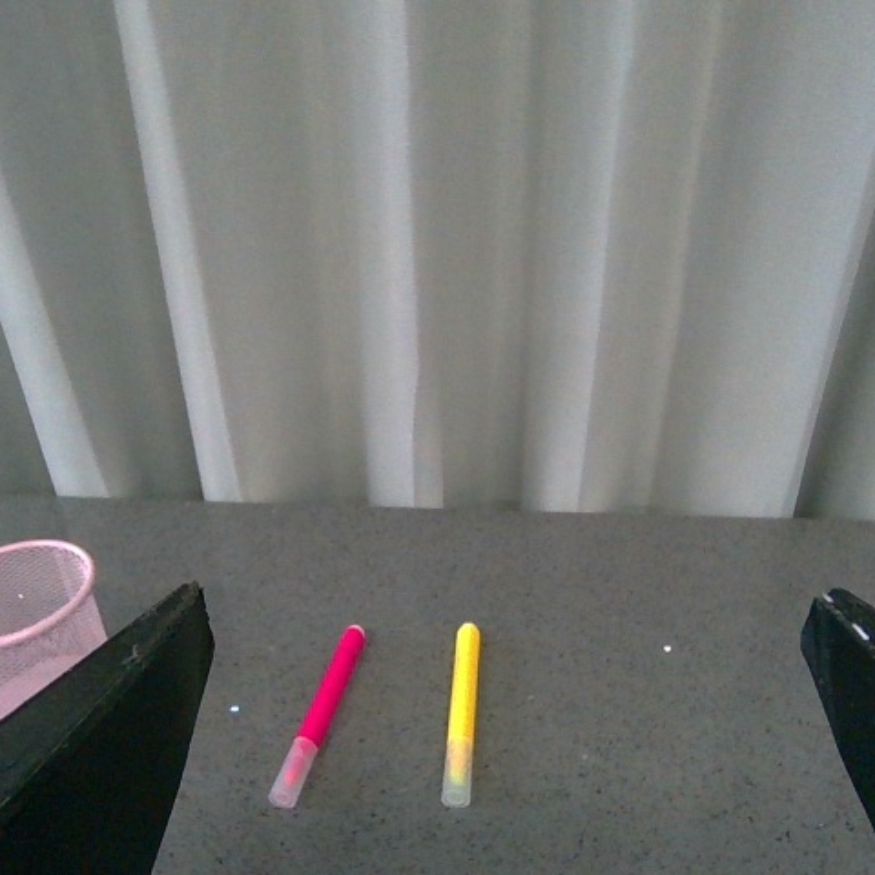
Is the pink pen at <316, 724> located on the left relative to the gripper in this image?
Yes.
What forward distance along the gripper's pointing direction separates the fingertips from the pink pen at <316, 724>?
Approx. 21.5 cm.
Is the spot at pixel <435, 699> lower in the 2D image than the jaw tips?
Yes.
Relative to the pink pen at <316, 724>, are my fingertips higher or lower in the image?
Higher.
